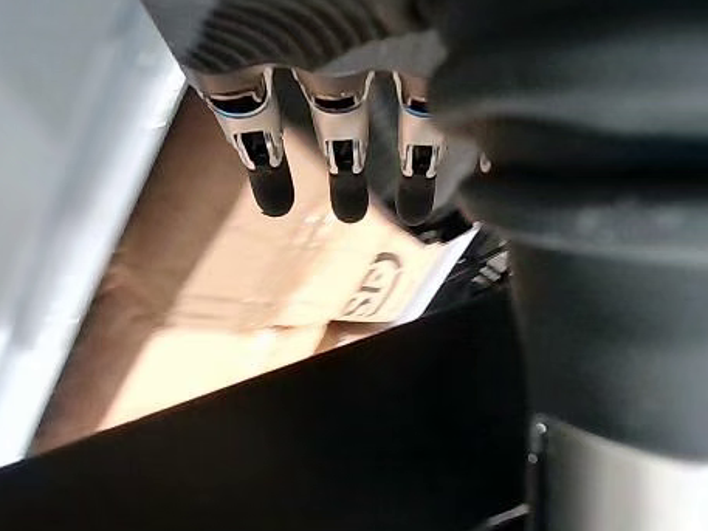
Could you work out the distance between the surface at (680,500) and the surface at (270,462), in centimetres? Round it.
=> Roughly 9 cm.
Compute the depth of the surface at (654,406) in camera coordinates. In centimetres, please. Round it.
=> Its depth is about 6 cm.
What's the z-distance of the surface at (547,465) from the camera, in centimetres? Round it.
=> 7 cm or so.
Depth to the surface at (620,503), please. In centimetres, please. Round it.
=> The depth is 6 cm.
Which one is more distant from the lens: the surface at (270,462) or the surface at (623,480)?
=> The surface at (270,462) is the farther one.
